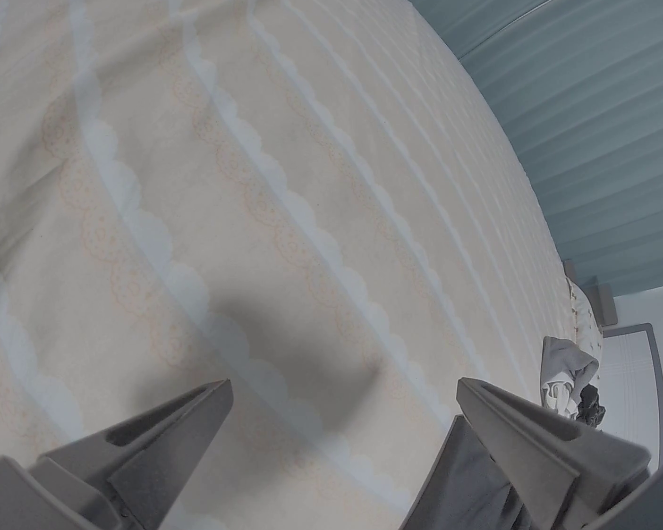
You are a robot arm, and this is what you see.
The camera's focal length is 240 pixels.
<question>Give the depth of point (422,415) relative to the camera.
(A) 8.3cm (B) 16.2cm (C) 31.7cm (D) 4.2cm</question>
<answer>B</answer>
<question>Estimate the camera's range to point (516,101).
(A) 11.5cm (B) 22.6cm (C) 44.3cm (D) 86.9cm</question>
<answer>D</answer>
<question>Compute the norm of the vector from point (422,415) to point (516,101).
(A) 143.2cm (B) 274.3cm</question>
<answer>A</answer>
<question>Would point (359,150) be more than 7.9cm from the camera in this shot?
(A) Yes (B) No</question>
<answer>A</answer>
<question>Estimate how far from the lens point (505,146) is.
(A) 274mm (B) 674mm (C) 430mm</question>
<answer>B</answer>
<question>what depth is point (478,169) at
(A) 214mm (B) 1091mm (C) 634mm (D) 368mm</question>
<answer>D</answer>
